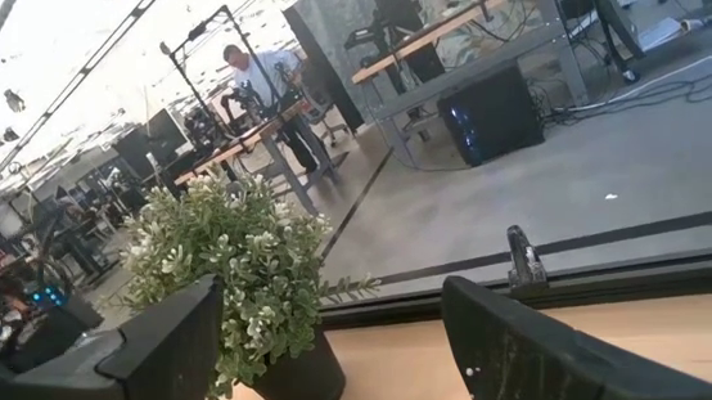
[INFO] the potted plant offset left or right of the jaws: left: 49 mm
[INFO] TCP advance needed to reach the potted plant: 183 mm
